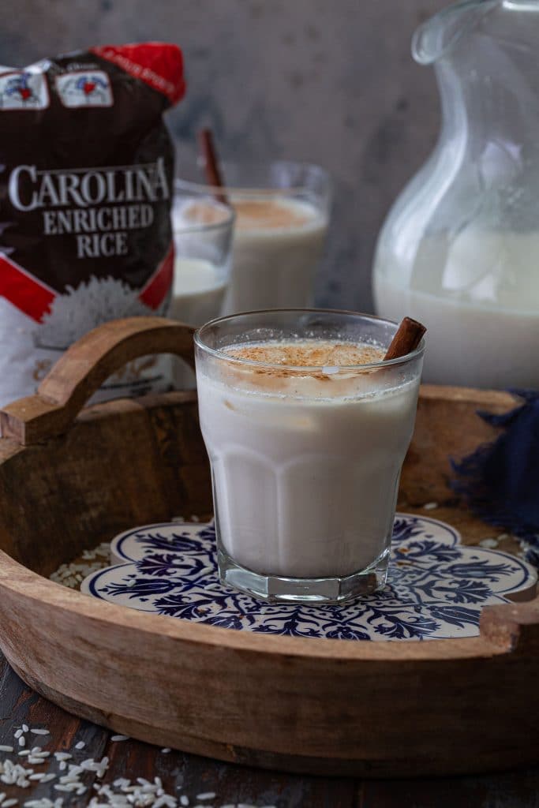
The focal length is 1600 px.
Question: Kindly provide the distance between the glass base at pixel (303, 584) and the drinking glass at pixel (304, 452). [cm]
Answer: 5.4

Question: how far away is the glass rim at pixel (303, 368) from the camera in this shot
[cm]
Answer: 57.1

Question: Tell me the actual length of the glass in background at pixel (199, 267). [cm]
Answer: 10.3

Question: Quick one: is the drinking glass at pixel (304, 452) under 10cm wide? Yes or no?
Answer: Yes

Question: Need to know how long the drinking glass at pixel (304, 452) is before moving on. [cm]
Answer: 10.9

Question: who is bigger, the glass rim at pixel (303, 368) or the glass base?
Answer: glass rim

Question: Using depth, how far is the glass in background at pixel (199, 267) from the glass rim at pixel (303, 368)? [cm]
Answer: 29.3

